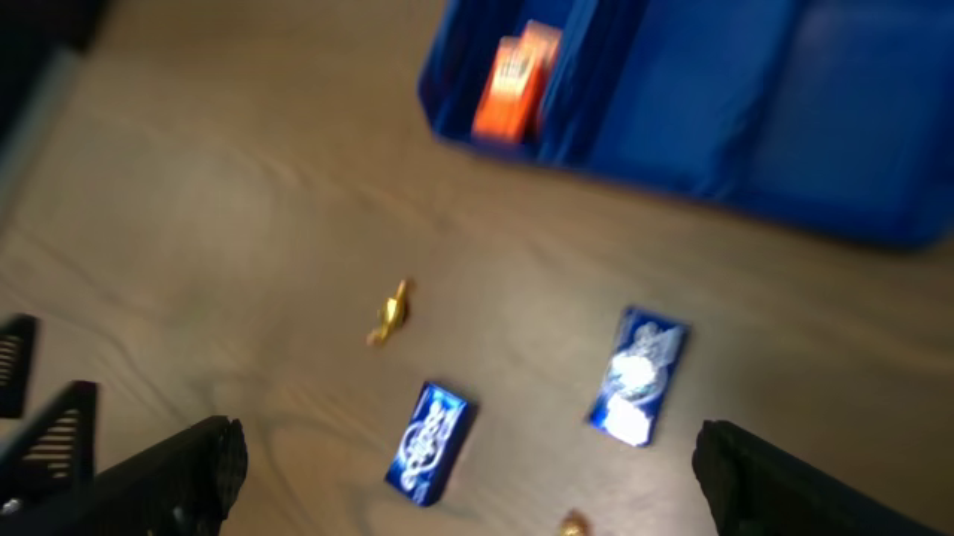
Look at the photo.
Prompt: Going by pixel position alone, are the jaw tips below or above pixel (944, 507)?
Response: The jaw tips appear above pixel (944, 507) in the image.

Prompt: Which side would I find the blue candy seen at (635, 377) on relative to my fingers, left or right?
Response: Easy: right.

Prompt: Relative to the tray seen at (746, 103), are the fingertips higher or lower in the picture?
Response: In the picture, the fingertips appear lower than the tray seen at (746, 103).

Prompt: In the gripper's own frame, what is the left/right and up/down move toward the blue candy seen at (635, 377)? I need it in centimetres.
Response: Go 9.1 centimetres to the right and 11.5 centimetres down.

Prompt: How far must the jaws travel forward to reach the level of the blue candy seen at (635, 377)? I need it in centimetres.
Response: About 15.0 centimetres along the axis.

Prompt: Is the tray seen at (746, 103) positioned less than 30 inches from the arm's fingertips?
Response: Yes.

